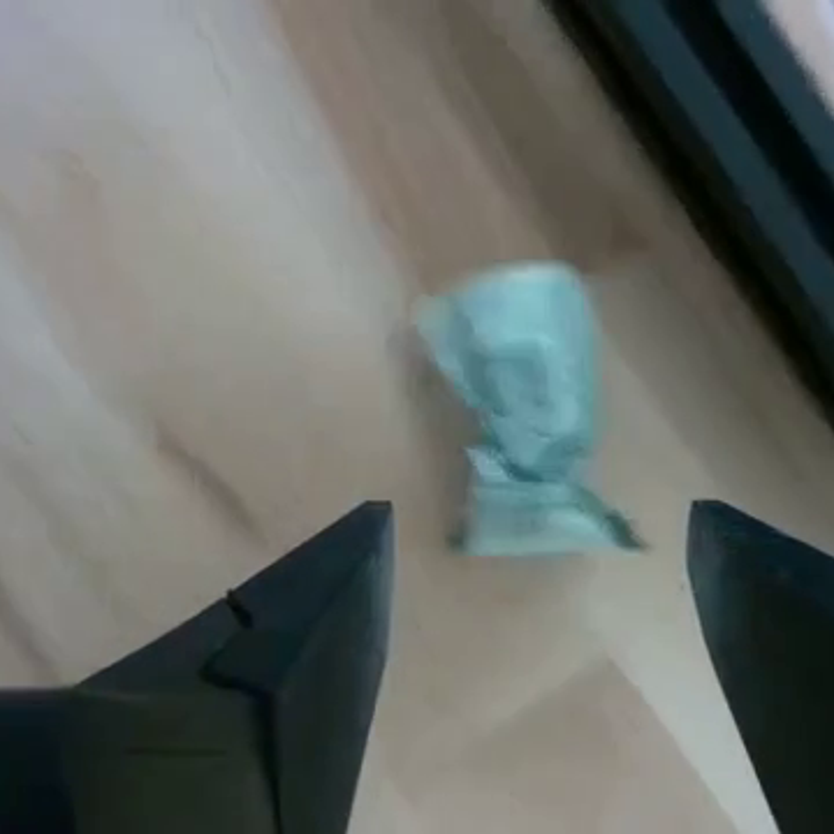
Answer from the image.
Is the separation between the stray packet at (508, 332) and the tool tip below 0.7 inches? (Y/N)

N

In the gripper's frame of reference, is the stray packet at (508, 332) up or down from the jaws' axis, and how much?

up by 1.0 inches

